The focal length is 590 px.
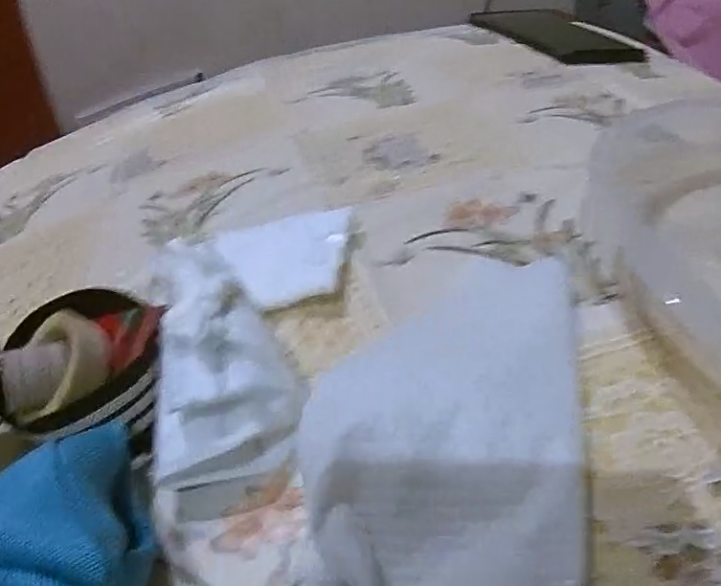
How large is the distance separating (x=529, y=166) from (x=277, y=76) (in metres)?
0.244

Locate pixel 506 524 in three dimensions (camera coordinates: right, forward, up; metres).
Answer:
(0.033, 0.123, -0.052)

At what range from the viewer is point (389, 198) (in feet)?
0.842

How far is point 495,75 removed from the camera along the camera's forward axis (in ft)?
1.242

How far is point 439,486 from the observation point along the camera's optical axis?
13.0 centimetres

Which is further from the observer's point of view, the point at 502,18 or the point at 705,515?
the point at 502,18

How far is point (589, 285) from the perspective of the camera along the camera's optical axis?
0.195m

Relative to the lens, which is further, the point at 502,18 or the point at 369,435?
the point at 502,18

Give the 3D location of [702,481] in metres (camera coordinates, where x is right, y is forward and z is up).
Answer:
(0.089, 0.129, -0.046)

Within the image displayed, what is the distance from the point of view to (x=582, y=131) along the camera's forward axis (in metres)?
0.297

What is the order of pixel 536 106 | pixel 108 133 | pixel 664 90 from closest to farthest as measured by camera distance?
pixel 536 106
pixel 664 90
pixel 108 133

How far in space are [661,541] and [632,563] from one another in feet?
0.033

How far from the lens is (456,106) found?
33.6cm

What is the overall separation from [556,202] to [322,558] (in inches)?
6.98

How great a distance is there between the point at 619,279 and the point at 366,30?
1.652m

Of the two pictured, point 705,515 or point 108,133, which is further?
point 108,133

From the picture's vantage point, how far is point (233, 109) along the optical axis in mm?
386

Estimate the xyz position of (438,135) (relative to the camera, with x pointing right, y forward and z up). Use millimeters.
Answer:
(37, 304, 84)

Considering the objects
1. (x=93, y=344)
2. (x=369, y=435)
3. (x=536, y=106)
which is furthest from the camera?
(x=536, y=106)

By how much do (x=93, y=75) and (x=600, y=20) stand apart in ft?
4.752

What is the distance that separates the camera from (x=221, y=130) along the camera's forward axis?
14.10 inches

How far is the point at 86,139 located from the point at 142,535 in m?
0.373

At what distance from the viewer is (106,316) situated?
189 mm
